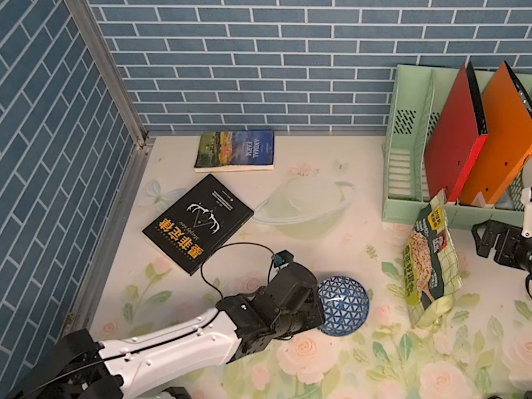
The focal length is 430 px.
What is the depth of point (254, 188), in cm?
111.1
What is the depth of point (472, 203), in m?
1.011
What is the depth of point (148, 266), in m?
0.970
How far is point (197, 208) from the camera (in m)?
1.019
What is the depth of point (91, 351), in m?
0.449
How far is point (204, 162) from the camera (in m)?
1.151
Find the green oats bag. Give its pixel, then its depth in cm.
(432, 280), 81.0 cm
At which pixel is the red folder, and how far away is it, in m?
(459, 149), 0.839 m
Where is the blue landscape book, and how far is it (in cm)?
(219, 151), 117.9 cm
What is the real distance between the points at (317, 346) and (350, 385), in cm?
9.5
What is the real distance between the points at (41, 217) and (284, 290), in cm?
54.5
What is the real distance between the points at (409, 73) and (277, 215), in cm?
47.0
